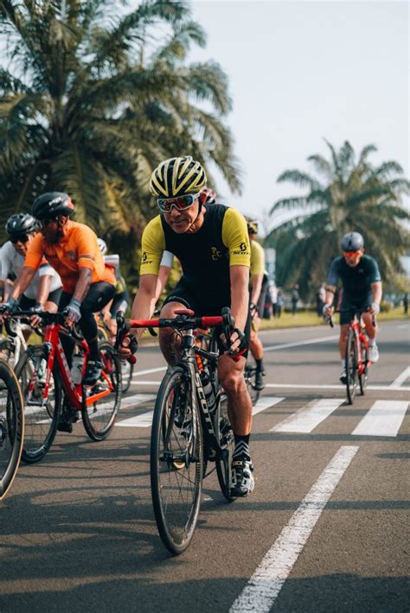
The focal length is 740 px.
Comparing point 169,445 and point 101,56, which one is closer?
point 169,445

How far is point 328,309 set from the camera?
9.27m

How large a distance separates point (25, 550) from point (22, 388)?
2.01 metres

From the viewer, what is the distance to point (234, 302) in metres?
4.34

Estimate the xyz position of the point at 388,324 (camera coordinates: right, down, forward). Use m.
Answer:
(9.06, 0.87, 36.44)

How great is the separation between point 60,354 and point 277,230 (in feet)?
117

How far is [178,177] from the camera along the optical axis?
13.8 ft

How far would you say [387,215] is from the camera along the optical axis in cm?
3897

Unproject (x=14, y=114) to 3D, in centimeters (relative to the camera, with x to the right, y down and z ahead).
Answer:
(-420, -424, 1630)

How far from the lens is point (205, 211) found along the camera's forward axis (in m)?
4.58

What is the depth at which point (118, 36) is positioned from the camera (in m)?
18.3

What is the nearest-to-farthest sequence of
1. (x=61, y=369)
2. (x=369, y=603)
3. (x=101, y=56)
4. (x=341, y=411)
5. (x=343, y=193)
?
(x=369, y=603)
(x=61, y=369)
(x=341, y=411)
(x=101, y=56)
(x=343, y=193)

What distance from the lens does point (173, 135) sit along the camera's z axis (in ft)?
64.8

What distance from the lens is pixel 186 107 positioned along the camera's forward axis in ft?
67.9

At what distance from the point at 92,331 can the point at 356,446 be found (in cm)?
250

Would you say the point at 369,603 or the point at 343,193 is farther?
the point at 343,193

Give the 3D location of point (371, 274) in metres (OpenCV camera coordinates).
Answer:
(2.13, -0.41, 9.44)

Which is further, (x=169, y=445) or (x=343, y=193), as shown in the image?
(x=343, y=193)

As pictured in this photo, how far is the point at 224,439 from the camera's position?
15.1 feet

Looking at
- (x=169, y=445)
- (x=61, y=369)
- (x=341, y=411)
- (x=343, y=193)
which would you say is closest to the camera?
(x=169, y=445)

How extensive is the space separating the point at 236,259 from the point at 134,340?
2.60 ft

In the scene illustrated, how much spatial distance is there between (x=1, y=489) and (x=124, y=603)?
5.71 feet

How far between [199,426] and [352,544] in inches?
39.8
